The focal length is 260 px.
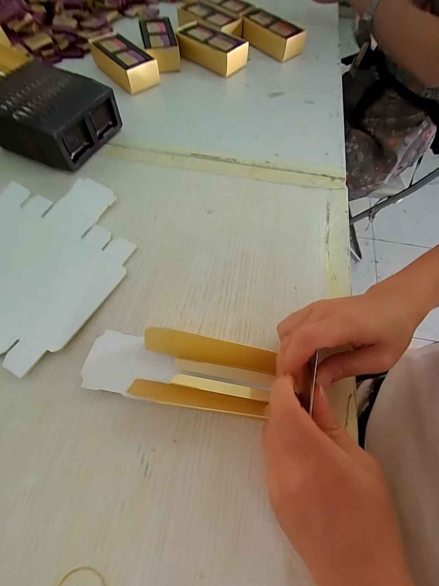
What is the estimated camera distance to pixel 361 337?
0.17m

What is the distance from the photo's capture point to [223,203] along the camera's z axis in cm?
31.6

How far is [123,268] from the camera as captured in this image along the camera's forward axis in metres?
0.27

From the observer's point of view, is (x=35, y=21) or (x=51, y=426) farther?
(x=35, y=21)

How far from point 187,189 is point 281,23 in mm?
407

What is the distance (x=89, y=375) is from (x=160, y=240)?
0.507 ft

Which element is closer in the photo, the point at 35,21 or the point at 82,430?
the point at 82,430

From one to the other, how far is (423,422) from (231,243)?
243mm

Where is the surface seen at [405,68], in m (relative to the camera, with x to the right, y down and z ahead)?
(0.380, -0.459, 0.533)

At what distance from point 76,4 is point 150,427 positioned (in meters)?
0.77

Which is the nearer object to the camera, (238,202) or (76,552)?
(76,552)

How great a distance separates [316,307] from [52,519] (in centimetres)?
24.7

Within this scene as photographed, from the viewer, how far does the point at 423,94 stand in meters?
0.57

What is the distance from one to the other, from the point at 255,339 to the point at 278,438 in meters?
0.09

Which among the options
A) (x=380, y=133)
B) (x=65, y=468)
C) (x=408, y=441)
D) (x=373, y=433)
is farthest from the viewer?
(x=380, y=133)

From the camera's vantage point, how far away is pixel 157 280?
0.891 feet

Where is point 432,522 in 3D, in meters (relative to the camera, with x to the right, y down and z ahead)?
(0.153, 0.165, 0.187)

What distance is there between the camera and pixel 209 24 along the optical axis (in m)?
0.46

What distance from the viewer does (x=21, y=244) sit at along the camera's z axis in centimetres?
28.5

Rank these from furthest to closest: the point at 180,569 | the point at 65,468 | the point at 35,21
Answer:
the point at 35,21 > the point at 65,468 > the point at 180,569

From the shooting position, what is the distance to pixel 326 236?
29.8 cm

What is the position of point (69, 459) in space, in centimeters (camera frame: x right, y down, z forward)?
(-11.6, 12.9, 20.2)

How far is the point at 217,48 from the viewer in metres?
0.42
